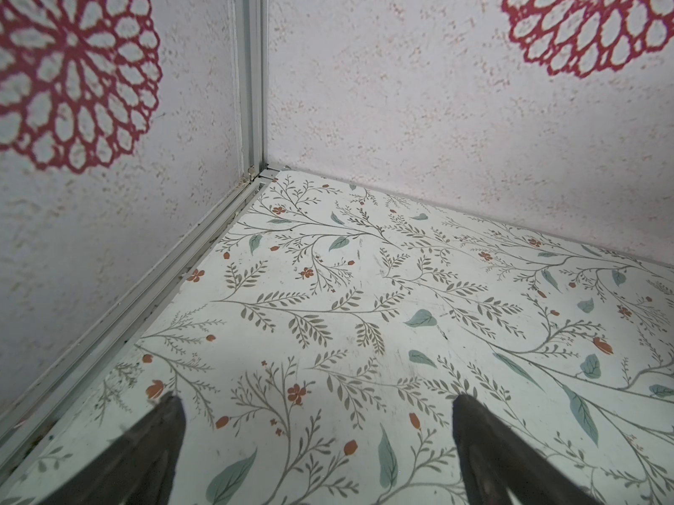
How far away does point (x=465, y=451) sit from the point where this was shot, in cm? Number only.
9
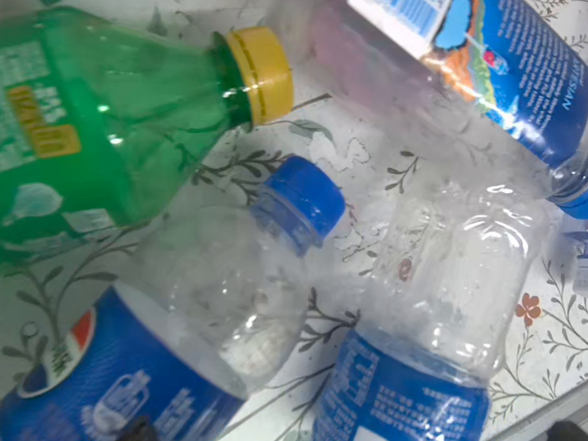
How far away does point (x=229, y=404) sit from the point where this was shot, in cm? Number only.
13
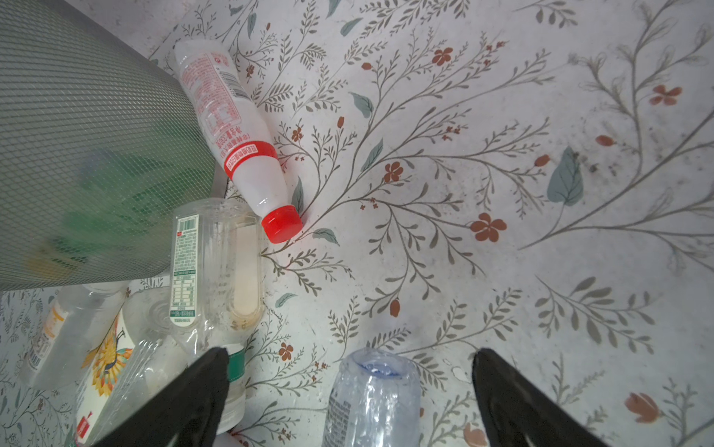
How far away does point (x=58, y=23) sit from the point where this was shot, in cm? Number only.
16
